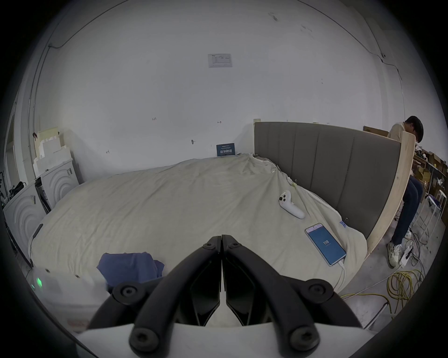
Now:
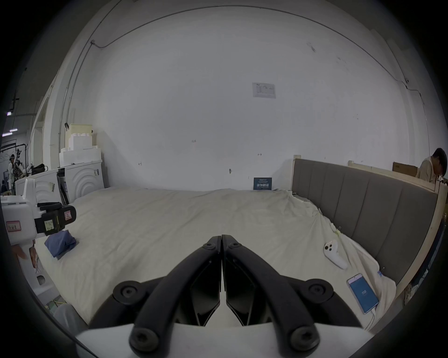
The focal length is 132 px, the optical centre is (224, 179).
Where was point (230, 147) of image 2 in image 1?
[189, 119]
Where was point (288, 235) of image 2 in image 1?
[244, 190]
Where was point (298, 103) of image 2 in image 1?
[255, 69]
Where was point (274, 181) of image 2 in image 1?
[236, 146]
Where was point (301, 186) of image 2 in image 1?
[261, 147]
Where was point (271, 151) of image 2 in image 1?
[230, 117]
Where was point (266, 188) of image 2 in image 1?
[229, 154]
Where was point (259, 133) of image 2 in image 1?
[216, 102]
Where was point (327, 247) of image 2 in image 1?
[281, 198]
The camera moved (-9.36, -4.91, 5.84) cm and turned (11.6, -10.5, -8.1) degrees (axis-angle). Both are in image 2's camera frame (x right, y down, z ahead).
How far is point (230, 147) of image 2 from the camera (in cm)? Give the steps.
Same point in image 1: (189, 119)
Lens distortion: too large to triangulate
Depth by eye ≈ 118.6 cm
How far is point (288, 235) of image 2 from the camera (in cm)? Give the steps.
Same point in image 1: (244, 190)
Lens distortion: too large to triangulate
Depth by eye ≈ 49.1 cm
